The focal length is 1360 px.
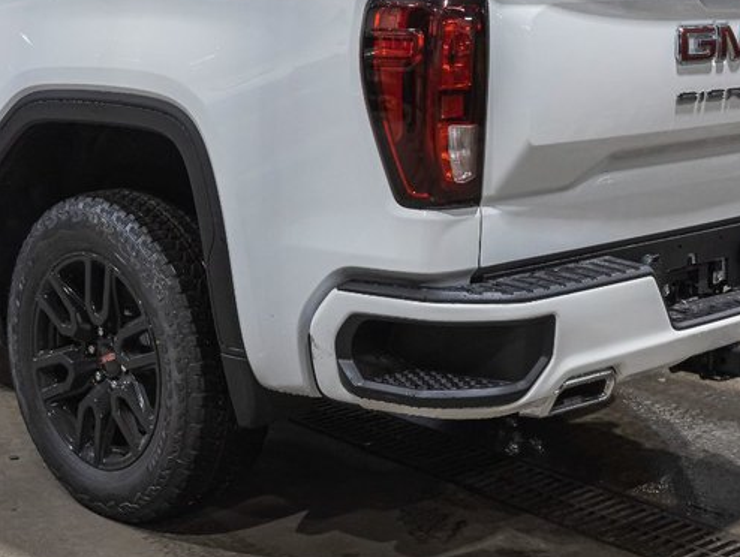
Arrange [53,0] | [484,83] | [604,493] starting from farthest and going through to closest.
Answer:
1. [604,493]
2. [53,0]
3. [484,83]

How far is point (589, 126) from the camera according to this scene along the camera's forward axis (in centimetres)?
256

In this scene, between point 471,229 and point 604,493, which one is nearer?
point 471,229

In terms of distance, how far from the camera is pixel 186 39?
2.69 metres

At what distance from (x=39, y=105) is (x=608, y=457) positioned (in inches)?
71.6

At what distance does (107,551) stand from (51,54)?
1121mm

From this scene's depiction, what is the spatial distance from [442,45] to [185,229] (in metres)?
0.84

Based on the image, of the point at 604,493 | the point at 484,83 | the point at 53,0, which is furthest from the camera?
the point at 604,493

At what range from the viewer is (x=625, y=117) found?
2.63 meters

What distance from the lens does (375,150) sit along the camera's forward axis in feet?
7.94

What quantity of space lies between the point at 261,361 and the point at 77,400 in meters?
0.77

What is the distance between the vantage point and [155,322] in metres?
2.87

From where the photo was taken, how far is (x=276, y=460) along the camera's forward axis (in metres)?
3.66

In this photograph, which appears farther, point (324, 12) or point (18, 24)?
point (18, 24)

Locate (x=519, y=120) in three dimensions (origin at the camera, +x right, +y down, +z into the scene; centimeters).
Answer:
(26, -28, 244)

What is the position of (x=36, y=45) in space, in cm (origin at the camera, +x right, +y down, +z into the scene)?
(-76, -53, 301)

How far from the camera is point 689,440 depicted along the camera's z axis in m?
3.97

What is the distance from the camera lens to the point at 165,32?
8.94 ft

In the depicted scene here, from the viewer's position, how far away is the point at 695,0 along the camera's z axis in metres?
2.74

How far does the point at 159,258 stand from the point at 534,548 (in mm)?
1089

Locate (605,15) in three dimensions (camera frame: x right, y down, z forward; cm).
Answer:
(44, -49, 255)

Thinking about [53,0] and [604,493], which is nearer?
[53,0]

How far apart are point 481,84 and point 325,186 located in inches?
13.5
